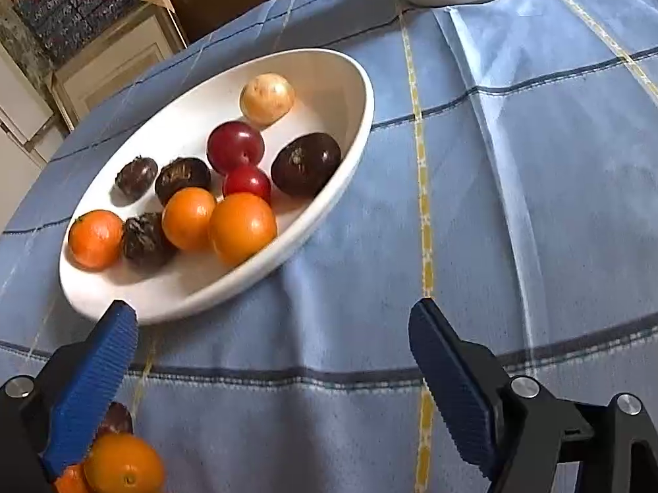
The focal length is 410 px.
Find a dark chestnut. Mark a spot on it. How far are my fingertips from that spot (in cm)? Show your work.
Where the fingertips would meet: pixel (278, 309), depth ≈ 12.9 cm
Dark chestnut: pixel (310, 160), depth ≈ 22.0 cm
Ahead = object depth - fingertip depth = 22.0 - 12.9 = 9.1 cm
Right of the fingertips ≈ 1.8 cm
Down from the fingertips ≈ -5.7 cm
Distance = √(ahead² + right² + down²) = √(9.1² + 1.8² + (-5.7)²) = 10.9 cm
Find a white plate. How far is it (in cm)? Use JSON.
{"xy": [332, 85], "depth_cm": 28.2}
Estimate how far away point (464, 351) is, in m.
0.081
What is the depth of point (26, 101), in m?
1.370
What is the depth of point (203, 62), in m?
0.568
